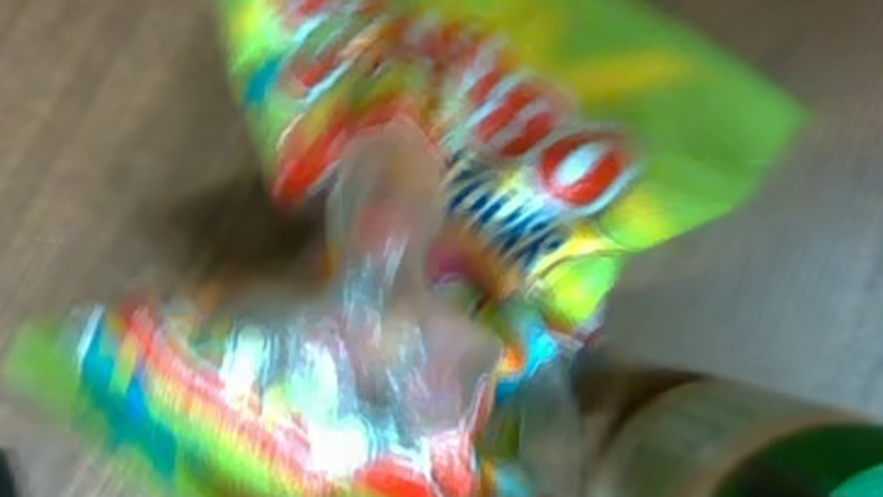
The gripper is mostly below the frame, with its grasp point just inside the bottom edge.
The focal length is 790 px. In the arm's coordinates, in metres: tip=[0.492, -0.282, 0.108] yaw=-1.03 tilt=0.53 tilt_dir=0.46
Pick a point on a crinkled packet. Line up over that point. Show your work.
Crinkled packet: pixel (610, 132)
Spot straight below the gripper: (359, 399)
Offset right in the image ≈ 0.060 m
Offset up in the image ≈ 0.062 m
Image right, in the arm's axes = (cos(yaw), sin(yaw)) = (cos(-1.03), sin(-1.03)) = (0.515, -0.857)
Image up, in the arm's axes = (-sin(yaw), cos(yaw)) = (0.857, 0.515)
Move = offset right × image right + offset up × image up = 0.060 × (0.515, -0.857) + 0.062 × (0.857, 0.515) = (0.084, -0.019) m
Goal = tip + move = (0.492, -0.282) + (0.084, -0.019) = (0.576, -0.301) m
Length of the move = √(0.084² + (-0.019)²) = 0.086 m
Lined up to begin with (within 0.02 m)? 0.086 ≥ 0.02, so no
